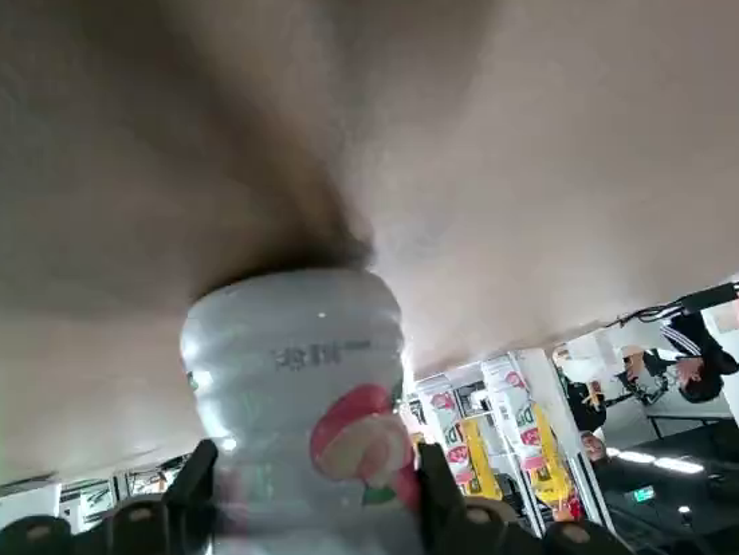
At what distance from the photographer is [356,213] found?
4.60 inches

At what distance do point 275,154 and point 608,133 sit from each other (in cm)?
7.4

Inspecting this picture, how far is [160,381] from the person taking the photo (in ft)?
0.795

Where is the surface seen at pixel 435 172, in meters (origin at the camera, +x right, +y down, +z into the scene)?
(0.013, -0.021, 0.108)

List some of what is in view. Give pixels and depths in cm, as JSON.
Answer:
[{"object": "bottle", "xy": [303, 394], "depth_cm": 11.1}]

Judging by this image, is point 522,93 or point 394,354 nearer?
point 522,93

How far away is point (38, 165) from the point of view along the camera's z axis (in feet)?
0.224

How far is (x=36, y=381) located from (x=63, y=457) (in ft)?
1.331

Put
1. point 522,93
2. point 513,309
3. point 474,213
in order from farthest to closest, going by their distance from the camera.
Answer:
point 513,309 → point 474,213 → point 522,93

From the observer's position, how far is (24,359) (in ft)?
0.487

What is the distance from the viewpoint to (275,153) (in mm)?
84

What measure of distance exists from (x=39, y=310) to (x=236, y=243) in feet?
0.161

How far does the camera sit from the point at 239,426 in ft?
0.367

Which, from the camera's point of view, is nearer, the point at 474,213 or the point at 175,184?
the point at 175,184

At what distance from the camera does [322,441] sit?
4.34 inches

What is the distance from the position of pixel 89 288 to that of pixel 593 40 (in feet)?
0.354

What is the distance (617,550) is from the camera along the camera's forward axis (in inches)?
3.71

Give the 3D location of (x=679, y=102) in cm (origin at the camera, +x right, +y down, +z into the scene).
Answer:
(6.4, -3.6, 11.0)
